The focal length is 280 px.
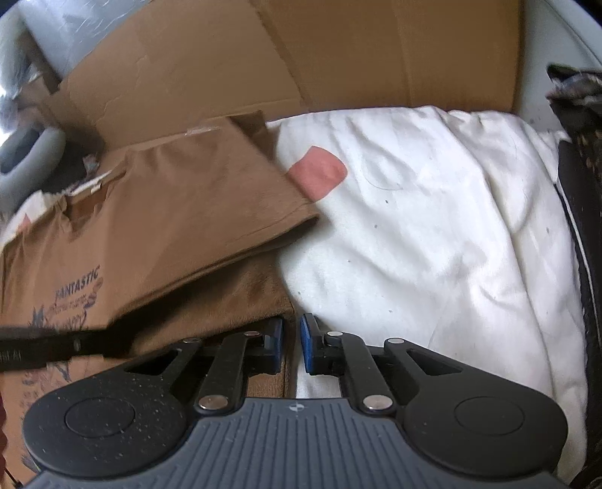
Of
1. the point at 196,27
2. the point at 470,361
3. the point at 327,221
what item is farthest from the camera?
the point at 196,27

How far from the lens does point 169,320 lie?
6.18 inches

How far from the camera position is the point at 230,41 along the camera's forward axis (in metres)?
0.23

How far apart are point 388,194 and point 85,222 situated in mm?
379

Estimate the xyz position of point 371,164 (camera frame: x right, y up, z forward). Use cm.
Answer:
(5.6, 6.9, 20.3)

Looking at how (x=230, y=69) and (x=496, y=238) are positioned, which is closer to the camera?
(x=496, y=238)

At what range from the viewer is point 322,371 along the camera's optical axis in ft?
0.31

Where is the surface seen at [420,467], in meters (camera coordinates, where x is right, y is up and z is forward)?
(0.021, -0.036, 0.034)

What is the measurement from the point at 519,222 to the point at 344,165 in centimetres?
13.7

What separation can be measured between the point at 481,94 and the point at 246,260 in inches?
9.95

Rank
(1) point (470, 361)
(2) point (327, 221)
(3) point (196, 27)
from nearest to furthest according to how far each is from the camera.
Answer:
(1) point (470, 361)
(2) point (327, 221)
(3) point (196, 27)

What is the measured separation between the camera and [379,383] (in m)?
0.06

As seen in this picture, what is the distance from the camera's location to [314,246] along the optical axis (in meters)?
0.18

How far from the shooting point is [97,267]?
0.801 feet

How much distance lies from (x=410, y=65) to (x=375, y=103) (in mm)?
61

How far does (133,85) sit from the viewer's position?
0.33m

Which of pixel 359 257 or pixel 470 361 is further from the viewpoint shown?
pixel 359 257

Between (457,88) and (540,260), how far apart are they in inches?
6.78

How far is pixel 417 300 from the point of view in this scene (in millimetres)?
144

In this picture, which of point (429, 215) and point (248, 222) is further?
point (248, 222)

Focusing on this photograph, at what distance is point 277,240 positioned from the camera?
0.18 metres

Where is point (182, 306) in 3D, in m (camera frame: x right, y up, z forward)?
(-0.071, -0.032, 0.161)

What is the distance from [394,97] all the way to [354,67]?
0.05m
